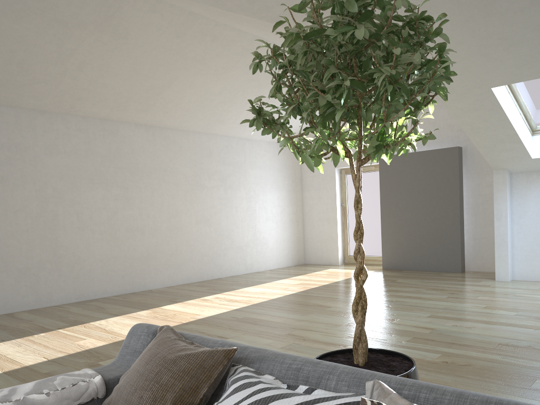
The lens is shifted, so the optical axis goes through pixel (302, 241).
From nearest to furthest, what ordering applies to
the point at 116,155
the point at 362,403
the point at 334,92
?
the point at 362,403 → the point at 334,92 → the point at 116,155

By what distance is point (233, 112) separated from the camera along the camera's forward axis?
332 inches

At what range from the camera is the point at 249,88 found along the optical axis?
7819 mm

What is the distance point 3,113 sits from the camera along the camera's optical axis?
6.23 metres

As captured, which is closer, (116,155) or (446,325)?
(446,325)

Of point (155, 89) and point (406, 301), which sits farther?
point (155, 89)

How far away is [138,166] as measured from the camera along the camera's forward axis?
305 inches

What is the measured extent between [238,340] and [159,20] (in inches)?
158

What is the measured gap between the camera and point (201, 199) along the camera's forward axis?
8733 millimetres

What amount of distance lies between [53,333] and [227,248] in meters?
4.48

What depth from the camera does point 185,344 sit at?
1.69 m

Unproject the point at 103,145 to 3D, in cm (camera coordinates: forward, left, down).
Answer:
(729, 309, -150)

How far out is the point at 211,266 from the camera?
29.3 feet

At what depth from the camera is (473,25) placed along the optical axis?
441cm

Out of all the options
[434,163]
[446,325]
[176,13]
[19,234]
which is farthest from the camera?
[434,163]

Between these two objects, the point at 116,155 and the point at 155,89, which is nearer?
the point at 155,89

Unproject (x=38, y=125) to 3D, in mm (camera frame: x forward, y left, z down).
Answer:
(6567, 3699, -1629)

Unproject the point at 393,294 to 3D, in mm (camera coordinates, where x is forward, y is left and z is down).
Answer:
(6466, -1261, 735)

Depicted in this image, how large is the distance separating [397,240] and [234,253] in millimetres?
3232

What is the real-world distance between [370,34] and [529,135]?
18.9ft

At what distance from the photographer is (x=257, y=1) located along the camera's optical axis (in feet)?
15.4

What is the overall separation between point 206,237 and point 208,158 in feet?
4.88

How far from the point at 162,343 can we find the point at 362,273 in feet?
2.59
